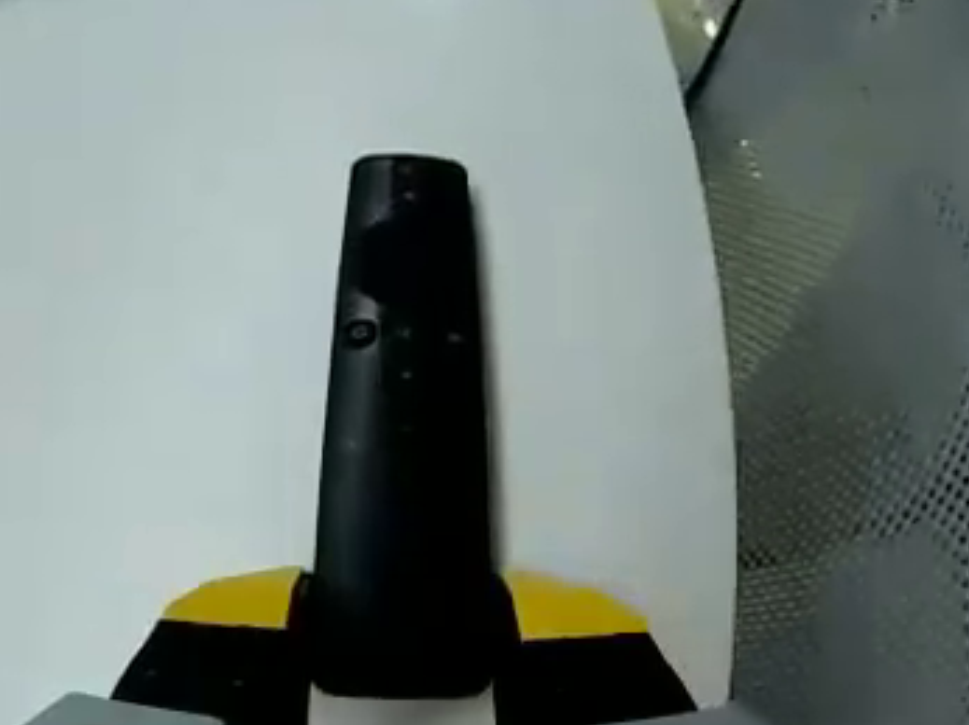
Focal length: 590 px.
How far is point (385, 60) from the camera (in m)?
0.251
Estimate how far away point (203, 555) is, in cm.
13.1
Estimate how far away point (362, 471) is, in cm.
11.8
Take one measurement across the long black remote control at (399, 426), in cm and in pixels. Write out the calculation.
Actual span ≈ 3.5 cm
Opposite edges: (326, 426), (485, 426)
Span in pixels = 485 − 326 = 159 px
